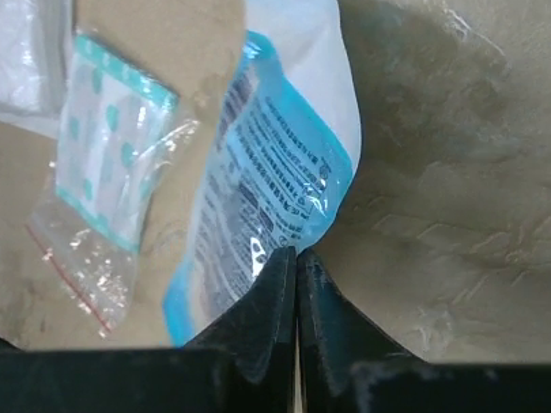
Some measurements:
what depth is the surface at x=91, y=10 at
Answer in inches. 10.0 in.
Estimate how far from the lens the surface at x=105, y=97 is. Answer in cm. 25.3 cm.
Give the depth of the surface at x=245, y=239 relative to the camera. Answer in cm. 16.8 cm.
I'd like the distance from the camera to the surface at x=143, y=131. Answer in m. 0.242 m.
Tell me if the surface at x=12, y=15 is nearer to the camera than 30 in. Yes.
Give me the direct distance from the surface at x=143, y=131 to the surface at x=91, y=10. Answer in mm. 66 mm.
